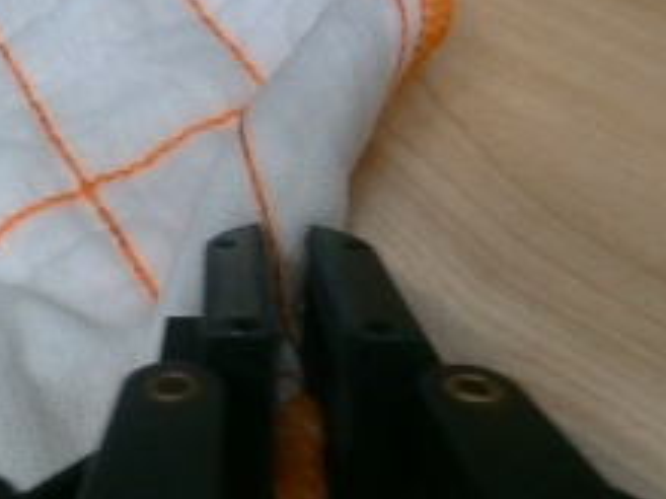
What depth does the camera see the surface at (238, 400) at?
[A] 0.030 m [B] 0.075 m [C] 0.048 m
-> B
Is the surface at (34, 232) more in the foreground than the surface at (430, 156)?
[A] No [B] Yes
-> B
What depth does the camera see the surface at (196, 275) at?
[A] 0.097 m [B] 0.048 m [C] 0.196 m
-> A
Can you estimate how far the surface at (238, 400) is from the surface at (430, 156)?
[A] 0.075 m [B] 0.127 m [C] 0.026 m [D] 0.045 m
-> A
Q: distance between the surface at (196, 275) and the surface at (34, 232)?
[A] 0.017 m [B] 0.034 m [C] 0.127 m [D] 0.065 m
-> B
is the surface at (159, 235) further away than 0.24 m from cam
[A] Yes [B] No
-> B
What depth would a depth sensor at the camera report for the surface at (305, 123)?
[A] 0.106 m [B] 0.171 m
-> A
